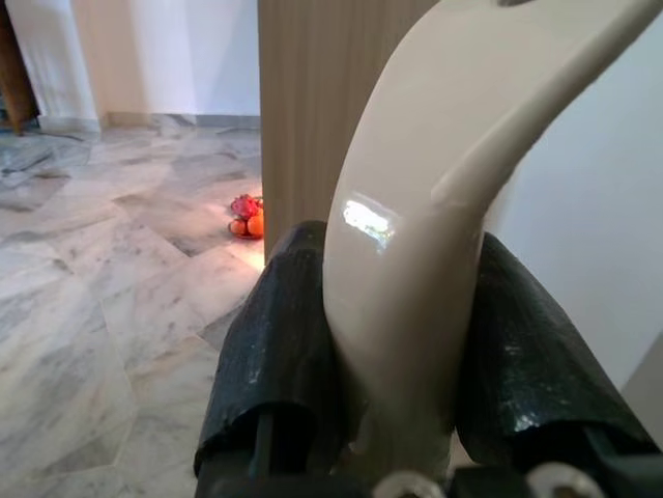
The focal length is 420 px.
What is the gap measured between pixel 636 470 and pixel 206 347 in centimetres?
113.8

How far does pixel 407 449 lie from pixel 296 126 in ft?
2.626

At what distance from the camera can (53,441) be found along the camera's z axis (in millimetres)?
875

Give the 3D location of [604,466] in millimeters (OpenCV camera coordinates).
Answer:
(42, 34, 65)

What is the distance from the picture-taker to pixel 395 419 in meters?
0.062

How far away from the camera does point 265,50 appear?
777 mm

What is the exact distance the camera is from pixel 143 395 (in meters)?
0.972

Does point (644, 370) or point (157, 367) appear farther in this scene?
point (157, 367)

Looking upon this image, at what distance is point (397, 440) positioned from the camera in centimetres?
6.3

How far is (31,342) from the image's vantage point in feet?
3.608

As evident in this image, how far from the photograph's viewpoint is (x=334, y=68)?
78.4cm

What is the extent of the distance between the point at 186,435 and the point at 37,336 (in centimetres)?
54.4

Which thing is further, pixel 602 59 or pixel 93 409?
pixel 93 409

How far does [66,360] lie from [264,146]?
0.749m

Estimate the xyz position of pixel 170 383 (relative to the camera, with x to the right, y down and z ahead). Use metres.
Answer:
(-0.382, 0.335, 1.007)

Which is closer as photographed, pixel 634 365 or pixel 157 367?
pixel 634 365

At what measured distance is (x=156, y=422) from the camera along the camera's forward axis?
3.010ft

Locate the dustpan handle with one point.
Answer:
(435,176)
